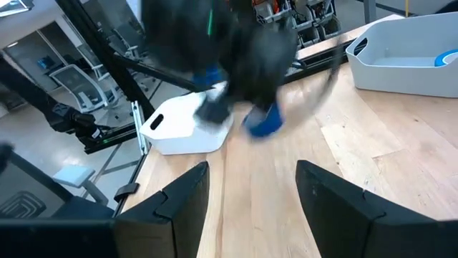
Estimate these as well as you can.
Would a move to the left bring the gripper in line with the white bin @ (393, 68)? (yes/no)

No

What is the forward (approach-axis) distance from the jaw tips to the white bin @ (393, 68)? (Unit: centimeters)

Roughly 29.9 cm.

